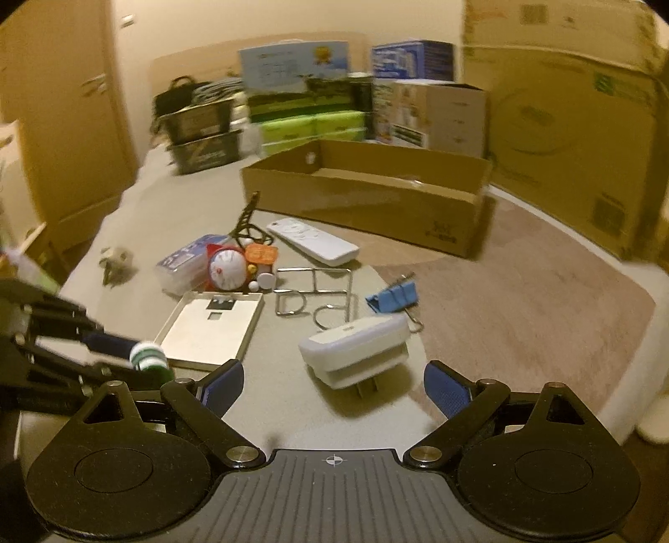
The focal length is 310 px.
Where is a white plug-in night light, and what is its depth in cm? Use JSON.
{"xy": [356, 347], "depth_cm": 17.4}
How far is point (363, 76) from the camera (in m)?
1.36
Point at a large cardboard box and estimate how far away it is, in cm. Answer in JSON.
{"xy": [565, 125], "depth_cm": 32.0}
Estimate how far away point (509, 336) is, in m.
0.23
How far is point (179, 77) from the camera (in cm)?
128.8
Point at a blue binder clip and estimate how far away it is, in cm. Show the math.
Location: (393, 298)
Opposite edges: (372, 309), (417, 301)
Apparent span = sqrt((417 - 372)^2 + (309 - 301)^2) = 46 px
Actual span ≈ 4.1 cm
Distance = focal length * actual span / apparent span = 310 * 4.1 / 46 = 27.6 cm
